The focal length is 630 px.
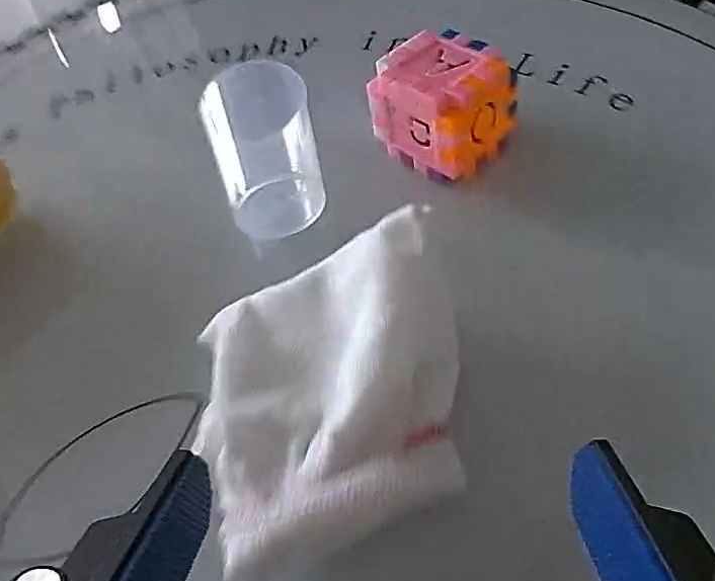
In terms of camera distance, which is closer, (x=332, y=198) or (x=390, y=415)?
(x=390, y=415)

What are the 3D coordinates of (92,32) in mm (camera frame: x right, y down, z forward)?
(-178, -172, 364)

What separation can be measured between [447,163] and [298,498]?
0.136 metres

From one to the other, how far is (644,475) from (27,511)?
195 mm

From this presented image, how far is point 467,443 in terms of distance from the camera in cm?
17.4

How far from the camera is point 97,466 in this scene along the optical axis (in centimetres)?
18.5

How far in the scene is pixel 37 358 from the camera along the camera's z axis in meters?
0.214

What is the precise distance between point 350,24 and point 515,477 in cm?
24.9

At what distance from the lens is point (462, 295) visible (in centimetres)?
20.4

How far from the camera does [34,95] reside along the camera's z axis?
0.330m

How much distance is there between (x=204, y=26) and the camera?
337mm

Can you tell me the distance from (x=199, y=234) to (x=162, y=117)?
0.286 feet

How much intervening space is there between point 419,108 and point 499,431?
0.115 m

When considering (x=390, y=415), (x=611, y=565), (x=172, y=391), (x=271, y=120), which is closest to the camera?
(x=611, y=565)

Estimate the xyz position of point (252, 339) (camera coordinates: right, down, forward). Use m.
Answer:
(-0.030, 0.014, 0.177)

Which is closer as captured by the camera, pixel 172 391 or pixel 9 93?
pixel 172 391

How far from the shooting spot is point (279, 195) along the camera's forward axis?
22.4 cm

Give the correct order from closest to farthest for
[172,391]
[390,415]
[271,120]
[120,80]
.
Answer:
[390,415] < [172,391] < [271,120] < [120,80]

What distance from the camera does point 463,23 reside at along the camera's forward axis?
300mm

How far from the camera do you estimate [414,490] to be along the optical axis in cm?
14.7

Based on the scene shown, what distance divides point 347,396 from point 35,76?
0.324m

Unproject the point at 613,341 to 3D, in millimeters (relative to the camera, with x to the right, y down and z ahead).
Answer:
(81, 16, 186)

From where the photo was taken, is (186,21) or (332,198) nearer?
(332,198)
